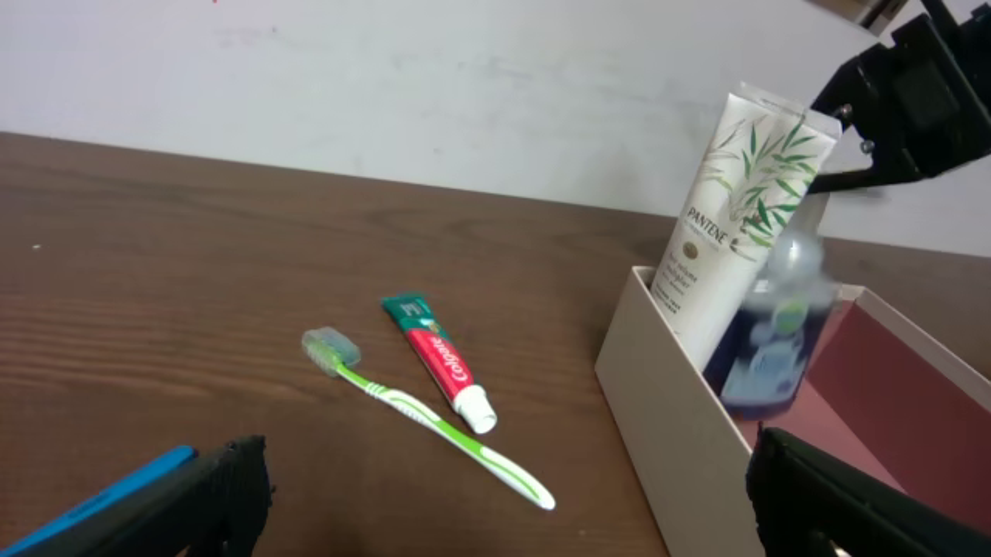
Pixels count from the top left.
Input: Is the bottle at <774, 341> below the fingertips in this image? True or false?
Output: False
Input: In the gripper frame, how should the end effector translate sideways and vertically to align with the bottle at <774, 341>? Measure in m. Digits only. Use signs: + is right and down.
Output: +0.168, +0.096
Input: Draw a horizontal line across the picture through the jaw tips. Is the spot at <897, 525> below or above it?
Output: Below
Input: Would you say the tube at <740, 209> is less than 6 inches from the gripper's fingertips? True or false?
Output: False
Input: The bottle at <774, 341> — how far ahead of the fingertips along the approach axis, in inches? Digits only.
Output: 7.4
